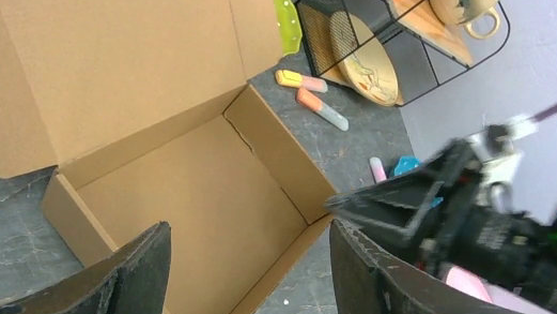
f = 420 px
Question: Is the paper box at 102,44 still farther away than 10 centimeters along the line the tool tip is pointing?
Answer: Yes.

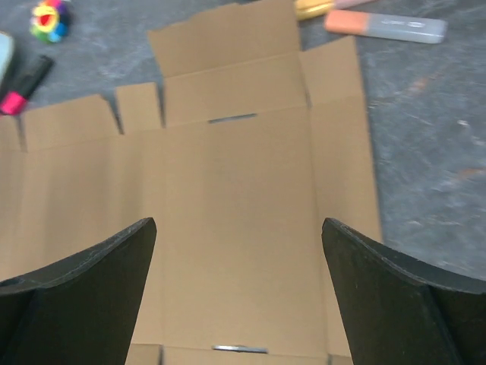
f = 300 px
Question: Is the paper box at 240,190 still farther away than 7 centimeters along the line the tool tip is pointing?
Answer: Yes.

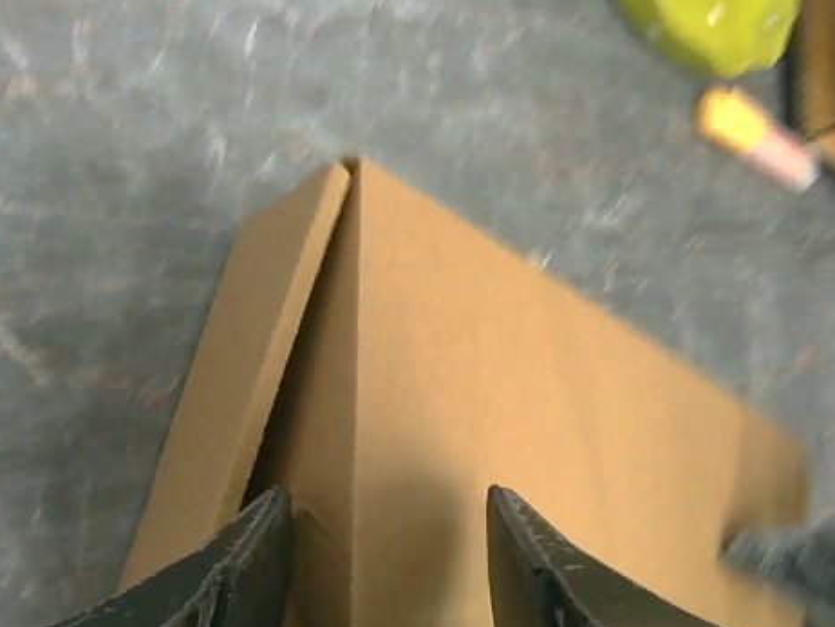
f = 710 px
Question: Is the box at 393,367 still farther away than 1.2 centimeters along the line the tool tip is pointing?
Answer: Yes.

